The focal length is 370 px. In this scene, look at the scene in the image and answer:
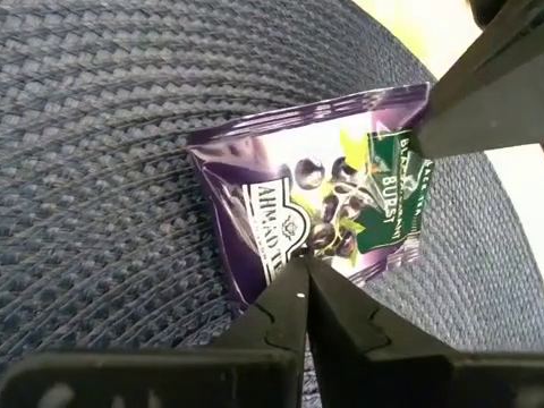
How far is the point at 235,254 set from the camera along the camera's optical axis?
100mm

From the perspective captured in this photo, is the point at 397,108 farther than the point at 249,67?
No

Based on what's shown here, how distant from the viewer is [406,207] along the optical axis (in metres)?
0.116

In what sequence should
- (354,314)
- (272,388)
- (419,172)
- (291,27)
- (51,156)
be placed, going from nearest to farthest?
(272,388) → (354,314) → (51,156) → (419,172) → (291,27)

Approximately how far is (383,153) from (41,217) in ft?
0.301

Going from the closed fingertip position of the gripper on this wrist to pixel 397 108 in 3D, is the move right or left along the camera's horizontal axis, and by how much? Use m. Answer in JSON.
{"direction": "right", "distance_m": 0.025}

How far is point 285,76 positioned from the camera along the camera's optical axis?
0.432 ft

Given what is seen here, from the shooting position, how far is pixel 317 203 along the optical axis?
0.336 ft

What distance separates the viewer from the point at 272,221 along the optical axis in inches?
3.92

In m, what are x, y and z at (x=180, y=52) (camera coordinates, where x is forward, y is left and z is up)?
(0.112, 0.028, 0.046)

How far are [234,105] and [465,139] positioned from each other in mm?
70

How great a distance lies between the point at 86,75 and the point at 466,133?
103 mm

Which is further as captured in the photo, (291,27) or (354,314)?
(291,27)

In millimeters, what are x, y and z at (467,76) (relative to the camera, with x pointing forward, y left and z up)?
(100, -53, 35)

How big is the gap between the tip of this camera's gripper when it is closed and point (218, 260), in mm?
27

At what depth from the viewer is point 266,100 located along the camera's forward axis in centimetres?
12.8

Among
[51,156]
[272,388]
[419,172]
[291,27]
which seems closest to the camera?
[272,388]

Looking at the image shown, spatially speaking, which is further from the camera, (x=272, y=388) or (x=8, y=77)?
(x=8, y=77)

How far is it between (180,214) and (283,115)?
42 millimetres

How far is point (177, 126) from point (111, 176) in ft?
0.081

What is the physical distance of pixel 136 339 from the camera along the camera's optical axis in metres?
0.099

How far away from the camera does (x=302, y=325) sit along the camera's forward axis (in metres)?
0.066

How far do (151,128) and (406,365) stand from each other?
90mm

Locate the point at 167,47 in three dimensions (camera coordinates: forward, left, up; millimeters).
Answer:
(110, 31, 47)

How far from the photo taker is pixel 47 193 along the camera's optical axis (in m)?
0.090

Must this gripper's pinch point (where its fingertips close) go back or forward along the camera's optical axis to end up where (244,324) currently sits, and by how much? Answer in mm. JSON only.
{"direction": "back", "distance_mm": 45}

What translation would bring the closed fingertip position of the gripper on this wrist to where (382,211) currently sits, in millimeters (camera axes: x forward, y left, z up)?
(3, -24, 18)
